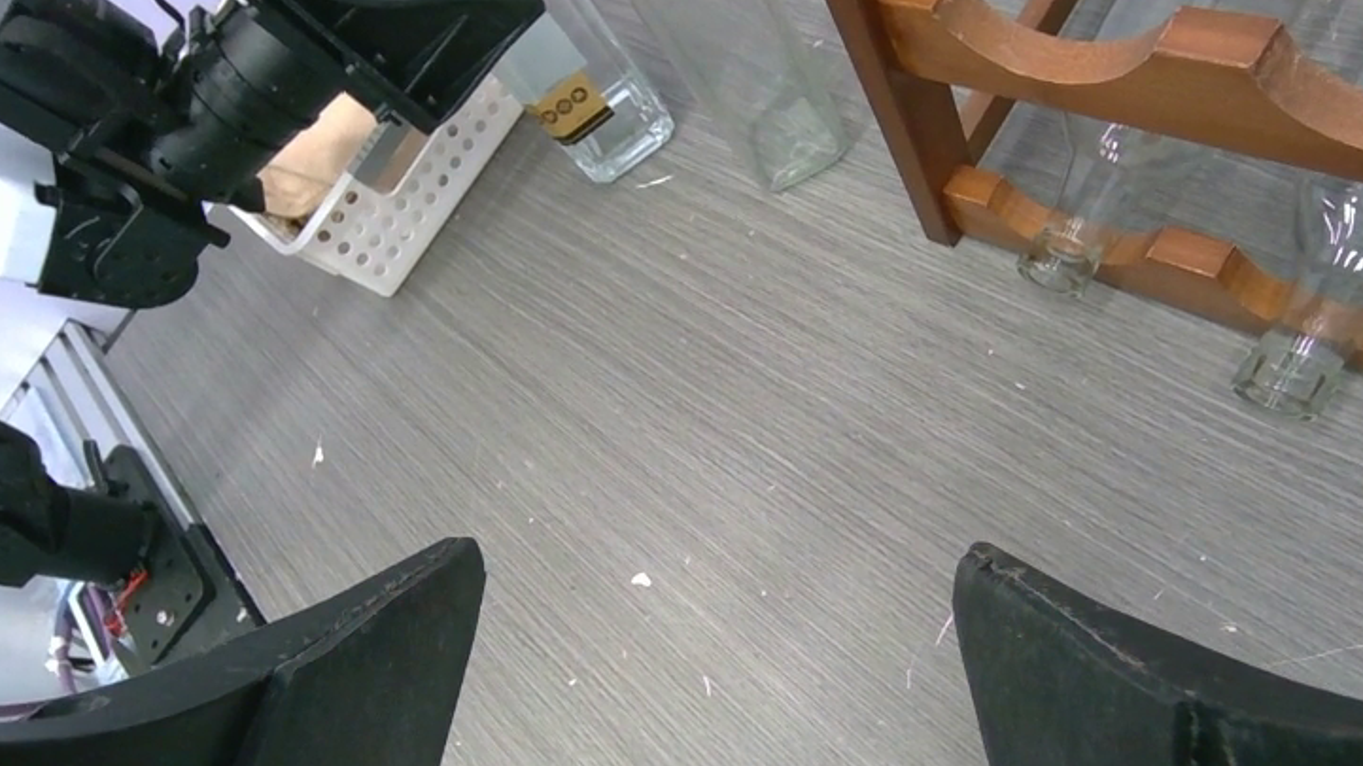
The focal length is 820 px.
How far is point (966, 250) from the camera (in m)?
0.392
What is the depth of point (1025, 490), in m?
0.348
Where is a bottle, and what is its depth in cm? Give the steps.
Pixel: (568, 70)
Opposite edges: (539, 118), (626, 53)
Size in pixels = sqrt((626 - 539)**2 + (118 - 53)**2) = 109 px
Real size ~ 6.0 cm
Depth = focal length * real size / size in pixels = 820 * 6.0 / 109 = 45.1 cm
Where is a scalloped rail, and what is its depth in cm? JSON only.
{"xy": [1212, 80], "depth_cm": 21.7}
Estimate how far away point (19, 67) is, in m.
0.341
